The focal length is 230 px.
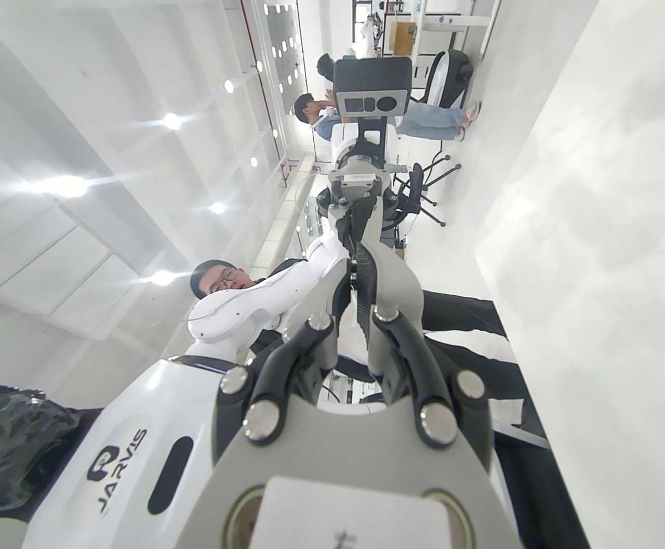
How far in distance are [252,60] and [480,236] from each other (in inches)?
236.31

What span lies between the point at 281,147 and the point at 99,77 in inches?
129.81

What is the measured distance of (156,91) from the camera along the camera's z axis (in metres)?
3.090

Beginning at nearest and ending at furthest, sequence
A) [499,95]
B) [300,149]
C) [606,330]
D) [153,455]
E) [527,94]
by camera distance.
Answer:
[606,330]
[153,455]
[527,94]
[499,95]
[300,149]

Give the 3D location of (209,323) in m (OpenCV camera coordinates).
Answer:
(-0.289, 0.135, 0.464)

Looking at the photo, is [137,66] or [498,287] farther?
[137,66]

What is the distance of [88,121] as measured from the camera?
260.8 centimetres

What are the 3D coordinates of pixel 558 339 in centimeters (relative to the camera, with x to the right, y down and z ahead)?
(25.9, 10.4, 29.0)

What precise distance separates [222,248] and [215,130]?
6.677 ft

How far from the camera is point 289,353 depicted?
2.97 inches

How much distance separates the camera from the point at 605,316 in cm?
23.8

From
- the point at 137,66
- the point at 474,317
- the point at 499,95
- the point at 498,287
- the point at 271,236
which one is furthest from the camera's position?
the point at 271,236

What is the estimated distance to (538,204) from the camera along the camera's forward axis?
341 millimetres

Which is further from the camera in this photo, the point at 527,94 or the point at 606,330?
the point at 527,94

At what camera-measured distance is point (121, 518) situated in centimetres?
24.9

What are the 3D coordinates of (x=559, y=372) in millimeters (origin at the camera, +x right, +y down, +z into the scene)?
(256, 143, 286)

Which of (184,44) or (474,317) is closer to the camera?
(474,317)

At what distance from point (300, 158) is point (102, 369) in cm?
562.1

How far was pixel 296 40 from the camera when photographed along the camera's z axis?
203.06 inches

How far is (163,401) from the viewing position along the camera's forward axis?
1.118 ft

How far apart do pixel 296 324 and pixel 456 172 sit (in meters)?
2.736

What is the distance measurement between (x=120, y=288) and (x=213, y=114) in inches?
117.94

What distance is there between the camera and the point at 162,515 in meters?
0.264
